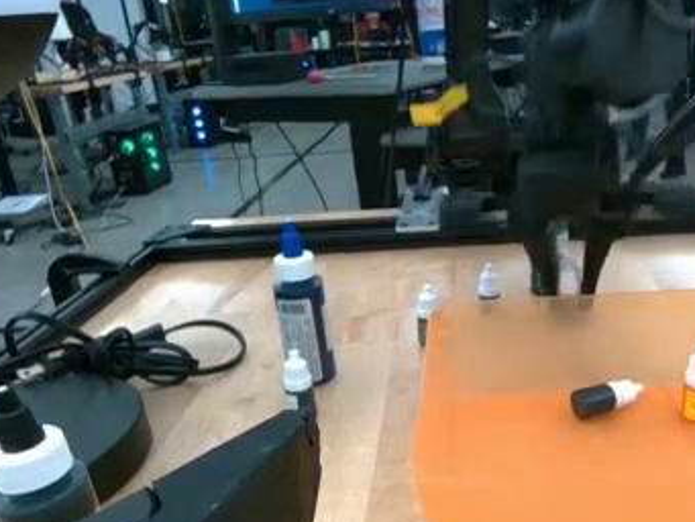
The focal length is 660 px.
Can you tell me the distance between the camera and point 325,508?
0.351 meters

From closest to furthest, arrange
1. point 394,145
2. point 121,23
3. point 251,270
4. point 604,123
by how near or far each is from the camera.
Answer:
point 604,123
point 251,270
point 394,145
point 121,23

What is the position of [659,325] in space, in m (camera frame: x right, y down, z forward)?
(0.196, 0.040, 0.390)

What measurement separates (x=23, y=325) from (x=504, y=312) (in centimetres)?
35.6

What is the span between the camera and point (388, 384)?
0.465 meters

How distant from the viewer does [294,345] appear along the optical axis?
18.38 inches

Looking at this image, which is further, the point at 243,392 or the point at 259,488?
the point at 243,392

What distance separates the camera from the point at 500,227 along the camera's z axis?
717 millimetres

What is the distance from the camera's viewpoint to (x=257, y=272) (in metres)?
0.722

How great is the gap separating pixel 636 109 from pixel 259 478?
1.158 ft

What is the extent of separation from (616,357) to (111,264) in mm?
538

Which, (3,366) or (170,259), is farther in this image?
(170,259)

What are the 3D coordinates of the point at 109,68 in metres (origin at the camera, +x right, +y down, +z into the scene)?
(-1.210, -0.991, 3.749)

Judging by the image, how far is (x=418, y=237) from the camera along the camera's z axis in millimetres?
735

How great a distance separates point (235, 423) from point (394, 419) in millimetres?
105

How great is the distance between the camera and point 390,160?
1.061 m

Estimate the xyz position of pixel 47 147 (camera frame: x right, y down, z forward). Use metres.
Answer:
(-1.457, -0.551, 3.604)

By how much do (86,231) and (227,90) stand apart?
8.260 feet

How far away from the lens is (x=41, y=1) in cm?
32.5

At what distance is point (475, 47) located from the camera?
2.127ft

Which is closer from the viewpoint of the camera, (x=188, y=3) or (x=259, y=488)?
(x=259, y=488)

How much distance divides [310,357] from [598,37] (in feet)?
0.904

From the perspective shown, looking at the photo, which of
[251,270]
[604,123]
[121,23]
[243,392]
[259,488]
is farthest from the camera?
[121,23]
